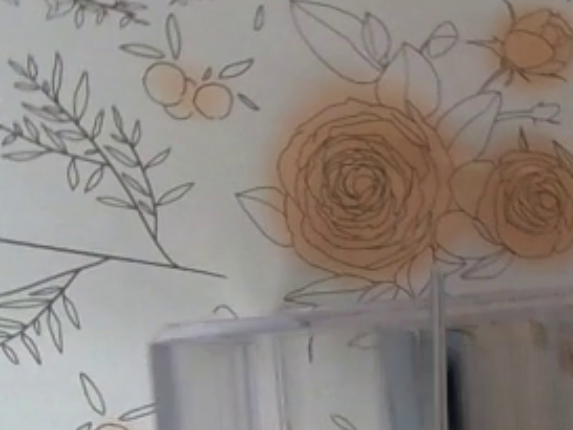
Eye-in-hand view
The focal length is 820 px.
Input: Say the depth of the point at <483, 242>. Use inches. Number only.
Output: 7.4
Input: Camera-to-point at <99, 240> range? Use inches. Number only.
Output: 7.1
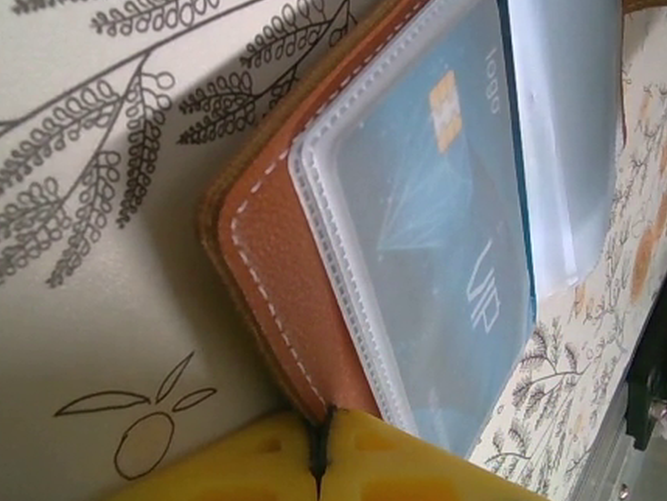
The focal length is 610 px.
Input: Say the depth of the point at <646, 363>. Use inches. Number only.
Output: 13.5
Input: Camera-to-point at <112, 254> range? Use inches. Number only.
Output: 2.5
